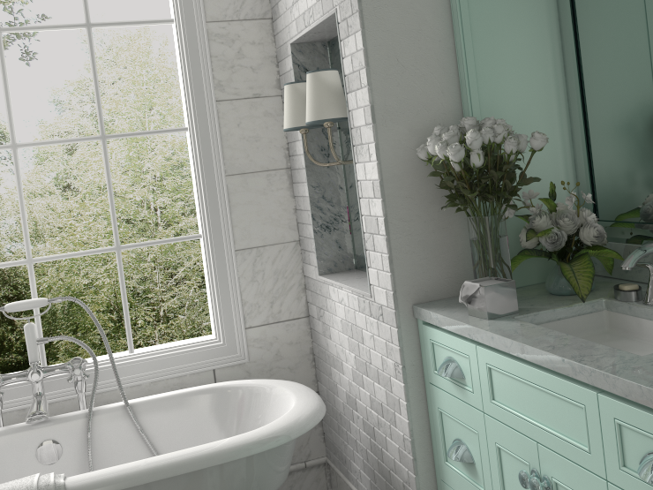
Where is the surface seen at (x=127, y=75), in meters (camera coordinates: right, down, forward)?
(-2.17, -1.85, 8.54)

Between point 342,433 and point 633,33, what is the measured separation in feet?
7.18

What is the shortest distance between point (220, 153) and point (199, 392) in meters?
1.12

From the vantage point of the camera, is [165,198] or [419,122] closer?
[419,122]

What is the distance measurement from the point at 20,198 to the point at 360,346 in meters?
1.67

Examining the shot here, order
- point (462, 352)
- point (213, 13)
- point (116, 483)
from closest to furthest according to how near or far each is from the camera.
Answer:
point (462, 352), point (116, 483), point (213, 13)

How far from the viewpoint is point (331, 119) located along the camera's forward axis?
3014 millimetres

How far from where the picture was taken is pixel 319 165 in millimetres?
3445

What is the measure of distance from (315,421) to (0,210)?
20.7ft

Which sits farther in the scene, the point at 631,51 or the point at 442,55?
the point at 442,55

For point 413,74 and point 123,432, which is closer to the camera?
point 413,74

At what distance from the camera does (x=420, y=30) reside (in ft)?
9.08

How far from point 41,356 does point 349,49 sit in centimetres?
200

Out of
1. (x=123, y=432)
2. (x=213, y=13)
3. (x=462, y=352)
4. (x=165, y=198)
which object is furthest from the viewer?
(x=165, y=198)

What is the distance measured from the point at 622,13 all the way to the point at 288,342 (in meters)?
2.24

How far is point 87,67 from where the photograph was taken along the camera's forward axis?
842 centimetres

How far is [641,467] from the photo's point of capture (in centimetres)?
168

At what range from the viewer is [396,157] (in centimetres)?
277

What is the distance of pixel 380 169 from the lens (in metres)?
2.76

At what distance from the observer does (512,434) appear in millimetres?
2270

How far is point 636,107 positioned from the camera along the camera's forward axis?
8.41 ft

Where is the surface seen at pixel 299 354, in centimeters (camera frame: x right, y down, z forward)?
(-13, 54, 398)

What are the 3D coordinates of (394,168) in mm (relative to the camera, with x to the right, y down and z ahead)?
(244, -274, 2775)
